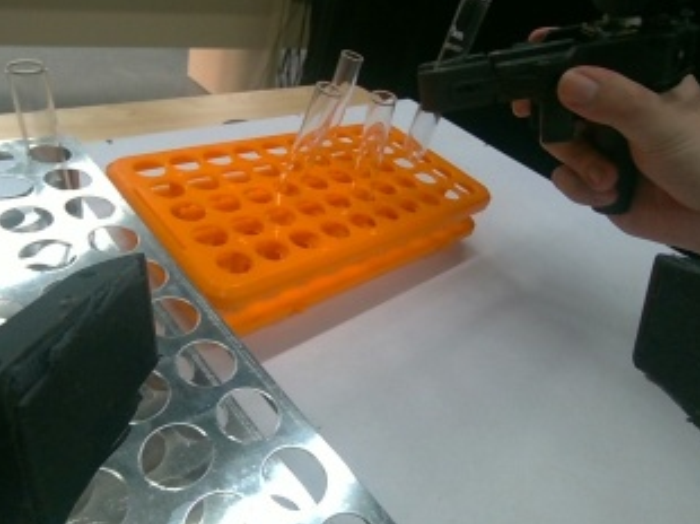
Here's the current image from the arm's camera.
Guess how far the orange rack is from the lens.
Answer: Roughly 26.3 centimeters.
Guess how far the test tube at pixel (25, 71) is from the lens.
Answer: Roughly 19.9 centimeters.
Please tell me how long the test tube at pixel (25, 71) is.
Answer: around 4.3 centimeters
How wide must the gripper open to fit around the test tube at pixel (25, 71)?
Answer: 1.6 centimeters
